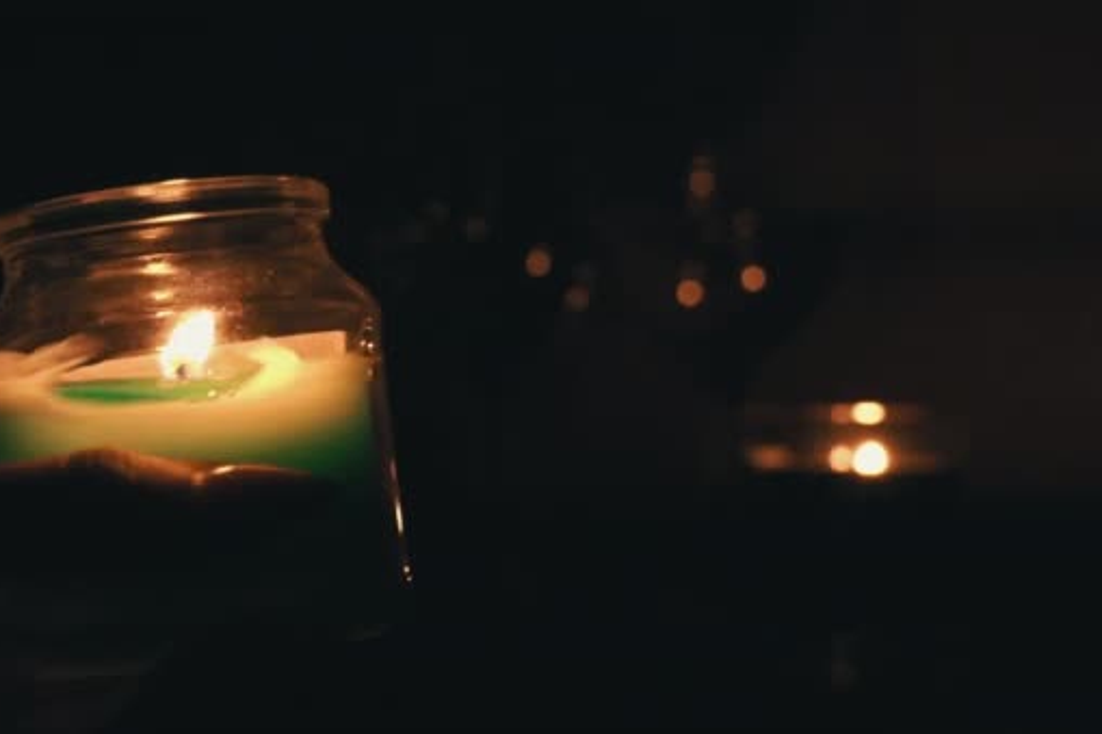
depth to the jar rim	39.1 centimeters
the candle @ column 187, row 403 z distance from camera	35.1 centimeters
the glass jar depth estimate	35.6 centimeters
